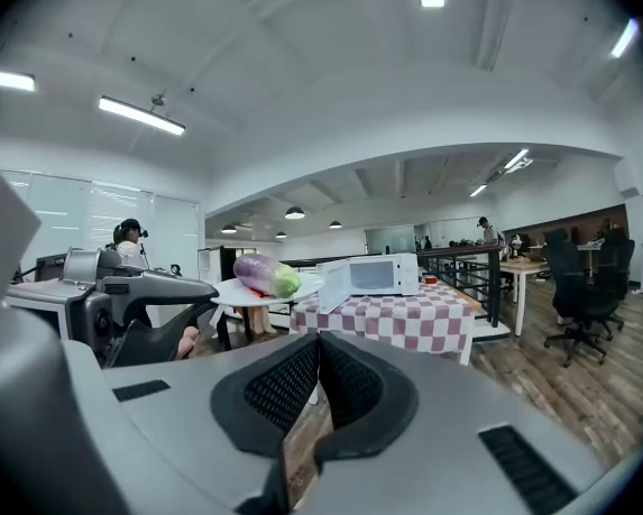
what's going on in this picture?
a wrist camera view shows a gripper in front of a purple and green vegetable on a white plate and an open microwave on a checkered cloth, with people and office chairs in the room behind.
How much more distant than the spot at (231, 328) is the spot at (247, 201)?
Approx. 0.48 meters.
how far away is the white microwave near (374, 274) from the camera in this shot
Approx. 1.07 meters.
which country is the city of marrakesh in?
morocco
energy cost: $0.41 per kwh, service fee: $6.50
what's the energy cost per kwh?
$0.41 per kwh
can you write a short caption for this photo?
a robot gripper faces a checkered table with a white microwave in a bright workspace.
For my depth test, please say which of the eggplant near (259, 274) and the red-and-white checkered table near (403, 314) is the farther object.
The red-and-white checkered table.
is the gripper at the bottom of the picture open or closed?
slightly open
